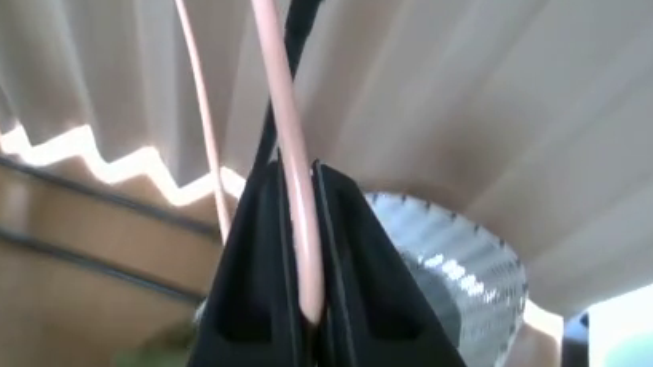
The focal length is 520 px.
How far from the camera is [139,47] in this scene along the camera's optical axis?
0.85 m

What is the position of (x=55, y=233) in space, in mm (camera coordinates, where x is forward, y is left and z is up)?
(1034, 569, -105)

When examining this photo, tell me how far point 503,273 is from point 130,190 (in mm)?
769

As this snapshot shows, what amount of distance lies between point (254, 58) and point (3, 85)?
1.720ft

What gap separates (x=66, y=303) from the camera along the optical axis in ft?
3.21

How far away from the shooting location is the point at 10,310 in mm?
948

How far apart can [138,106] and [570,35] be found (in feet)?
2.40

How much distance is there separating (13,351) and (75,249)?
22.8 cm

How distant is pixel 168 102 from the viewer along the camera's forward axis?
975 mm

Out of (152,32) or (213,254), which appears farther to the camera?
(213,254)

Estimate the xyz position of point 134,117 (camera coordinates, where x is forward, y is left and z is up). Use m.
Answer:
(1.024, 0.387, 0.135)

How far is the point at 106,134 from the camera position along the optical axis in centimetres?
107.1

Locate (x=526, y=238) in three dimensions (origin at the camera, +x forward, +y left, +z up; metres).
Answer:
(1.139, -0.410, -0.115)

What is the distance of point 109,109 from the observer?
101.1 centimetres

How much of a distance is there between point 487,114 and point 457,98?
0.06m

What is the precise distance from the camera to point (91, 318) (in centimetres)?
98.2

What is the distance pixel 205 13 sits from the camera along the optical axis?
77.8 cm

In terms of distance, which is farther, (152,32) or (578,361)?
(578,361)

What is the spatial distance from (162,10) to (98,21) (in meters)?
0.12

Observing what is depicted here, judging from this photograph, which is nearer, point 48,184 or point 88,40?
point 88,40

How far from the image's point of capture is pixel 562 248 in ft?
3.64
